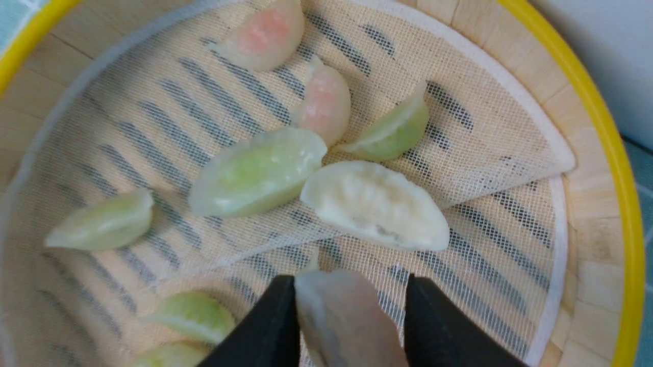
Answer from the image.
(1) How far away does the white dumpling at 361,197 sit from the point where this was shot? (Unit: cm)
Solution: 19.1
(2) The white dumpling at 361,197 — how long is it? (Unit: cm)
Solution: 6.2
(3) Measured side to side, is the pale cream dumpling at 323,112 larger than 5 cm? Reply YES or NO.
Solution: NO.
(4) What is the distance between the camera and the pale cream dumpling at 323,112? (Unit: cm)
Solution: 18.6
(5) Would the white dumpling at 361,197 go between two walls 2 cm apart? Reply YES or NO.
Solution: NO.
